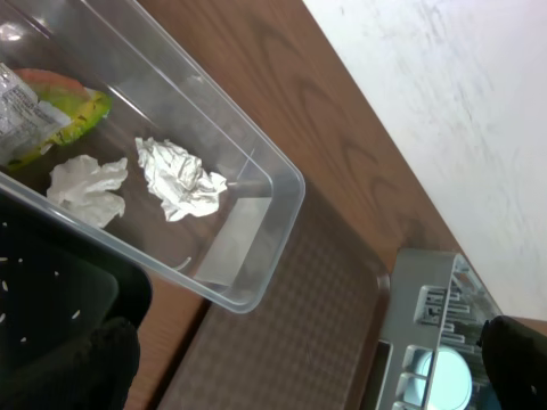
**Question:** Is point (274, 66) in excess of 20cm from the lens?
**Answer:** yes

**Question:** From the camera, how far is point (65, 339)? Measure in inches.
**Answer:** Approximately 11.4in.

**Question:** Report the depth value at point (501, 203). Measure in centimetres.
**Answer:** It's roughly 65.2cm from the lens.

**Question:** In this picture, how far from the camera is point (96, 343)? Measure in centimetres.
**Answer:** That's 8.4cm.

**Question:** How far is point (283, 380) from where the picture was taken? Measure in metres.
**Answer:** I'd estimate 0.432m.

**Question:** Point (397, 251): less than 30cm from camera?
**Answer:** no

